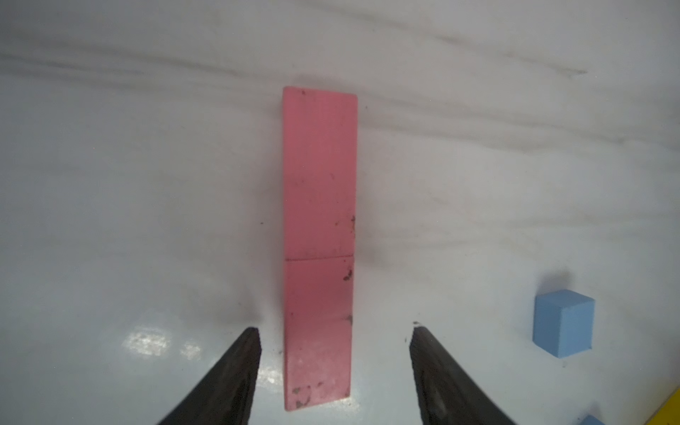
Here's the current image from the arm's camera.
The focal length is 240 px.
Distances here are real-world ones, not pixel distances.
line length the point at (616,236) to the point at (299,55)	23.1 cm
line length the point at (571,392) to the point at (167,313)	25.9 cm
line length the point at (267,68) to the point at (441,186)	9.5 cm
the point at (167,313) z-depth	9.5 cm
